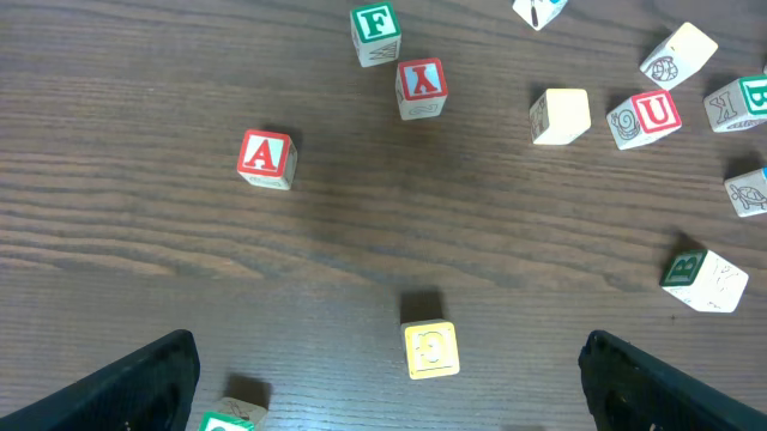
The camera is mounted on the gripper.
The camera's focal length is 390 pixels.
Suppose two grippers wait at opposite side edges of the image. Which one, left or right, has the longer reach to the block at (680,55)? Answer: Left
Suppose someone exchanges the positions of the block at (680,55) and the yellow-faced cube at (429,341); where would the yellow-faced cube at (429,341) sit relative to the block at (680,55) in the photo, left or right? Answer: Right
